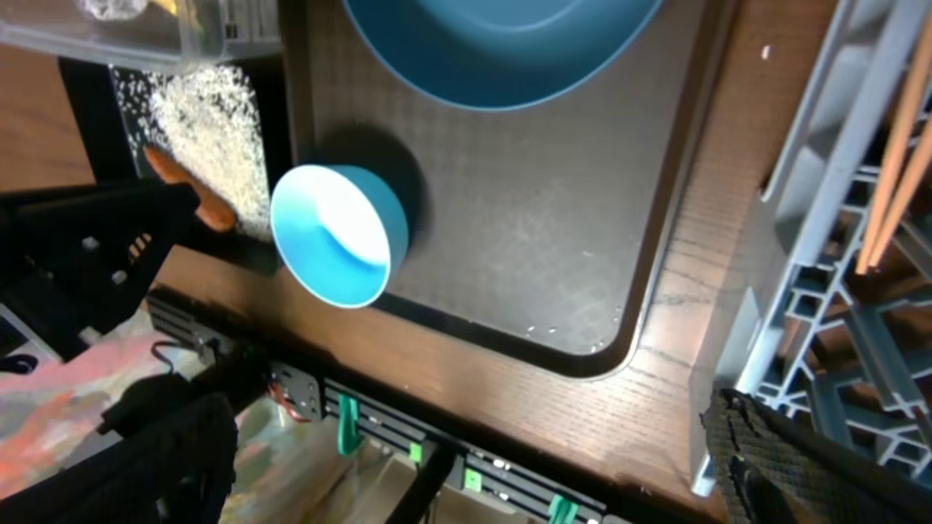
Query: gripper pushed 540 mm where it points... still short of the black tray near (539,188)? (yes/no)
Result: no
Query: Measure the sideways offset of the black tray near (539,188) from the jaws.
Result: right: 5.2 cm
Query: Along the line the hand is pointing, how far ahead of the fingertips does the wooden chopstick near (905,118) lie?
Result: around 14.7 cm
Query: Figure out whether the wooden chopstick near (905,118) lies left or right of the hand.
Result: right
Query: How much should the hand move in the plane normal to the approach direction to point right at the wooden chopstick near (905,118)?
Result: right: 19.8 cm, then up: 4.1 cm
